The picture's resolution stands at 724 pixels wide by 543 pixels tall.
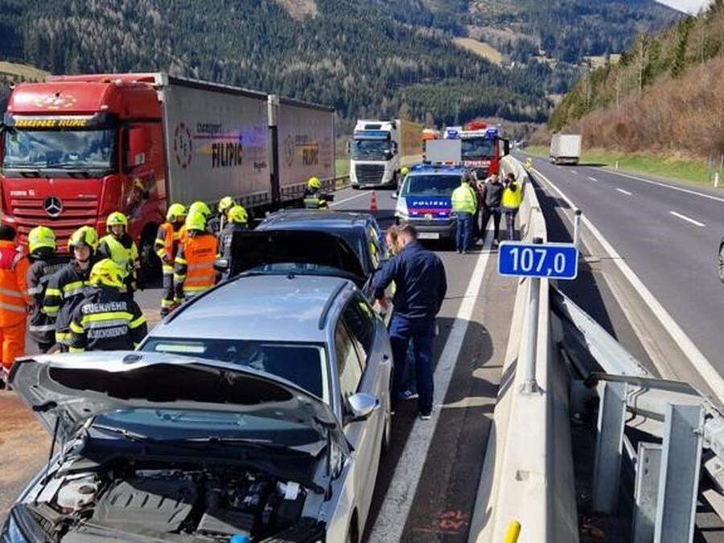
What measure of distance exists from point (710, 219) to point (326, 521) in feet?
76.5

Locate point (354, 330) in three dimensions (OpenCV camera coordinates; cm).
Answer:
(-6, 44, 576)

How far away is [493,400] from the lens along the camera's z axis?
745cm

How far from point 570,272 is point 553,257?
173mm

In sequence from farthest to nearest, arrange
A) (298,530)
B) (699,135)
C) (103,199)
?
1. (699,135)
2. (103,199)
3. (298,530)

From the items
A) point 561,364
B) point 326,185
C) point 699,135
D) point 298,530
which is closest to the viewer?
point 298,530

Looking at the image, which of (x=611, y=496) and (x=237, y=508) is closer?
(x=237, y=508)

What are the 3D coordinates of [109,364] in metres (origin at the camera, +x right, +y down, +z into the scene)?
(-1.15, 0.42, 3.42)

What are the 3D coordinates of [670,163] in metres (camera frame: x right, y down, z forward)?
(25.23, -8.83, 63.71)

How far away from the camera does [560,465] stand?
4.98 metres

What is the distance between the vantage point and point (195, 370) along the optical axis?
11.1 ft

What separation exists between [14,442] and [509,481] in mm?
4432

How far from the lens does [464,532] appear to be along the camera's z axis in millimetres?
4976

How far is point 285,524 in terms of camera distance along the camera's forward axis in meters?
3.67

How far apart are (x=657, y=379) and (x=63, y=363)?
4121 mm

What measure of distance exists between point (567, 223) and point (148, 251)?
13.4m

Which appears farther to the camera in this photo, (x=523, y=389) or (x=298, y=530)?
(x=523, y=389)

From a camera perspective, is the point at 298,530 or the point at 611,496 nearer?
the point at 298,530

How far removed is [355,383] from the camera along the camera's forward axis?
519 cm

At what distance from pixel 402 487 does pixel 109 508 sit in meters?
2.45

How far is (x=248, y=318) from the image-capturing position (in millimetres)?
5244

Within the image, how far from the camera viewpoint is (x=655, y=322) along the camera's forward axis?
1063cm

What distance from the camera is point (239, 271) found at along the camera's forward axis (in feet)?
28.4
